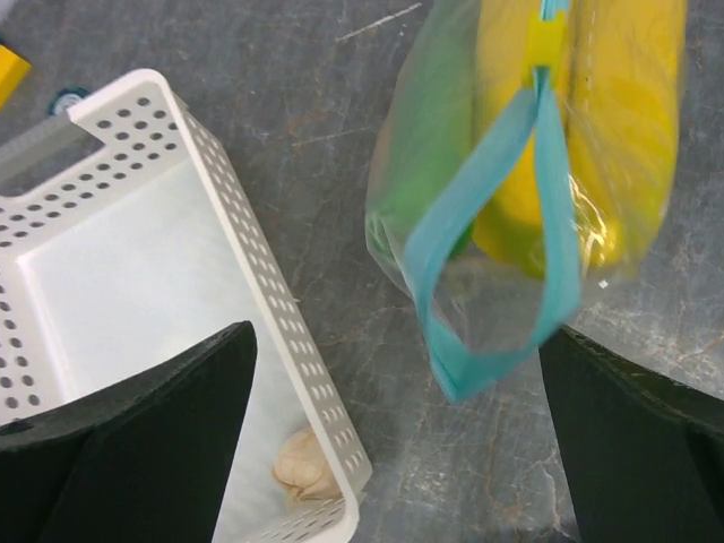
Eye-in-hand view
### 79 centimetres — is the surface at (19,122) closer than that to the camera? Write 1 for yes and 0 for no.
1

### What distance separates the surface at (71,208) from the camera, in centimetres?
about 38.1 centimetres

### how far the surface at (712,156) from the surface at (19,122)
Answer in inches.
about 20.9 inches

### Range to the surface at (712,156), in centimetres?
about 29.8 centimetres

